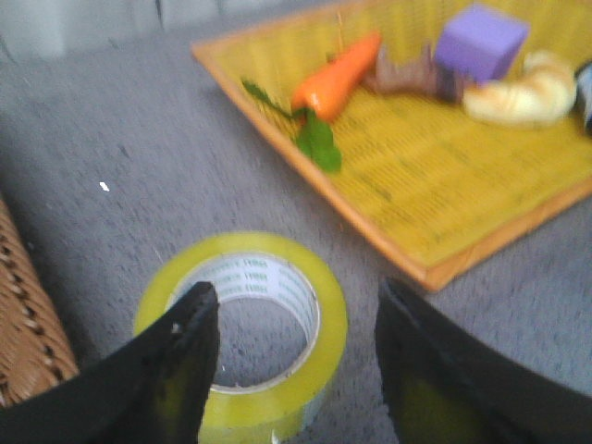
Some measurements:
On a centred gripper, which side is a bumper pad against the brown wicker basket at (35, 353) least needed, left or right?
right
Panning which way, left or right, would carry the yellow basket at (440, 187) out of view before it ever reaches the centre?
left
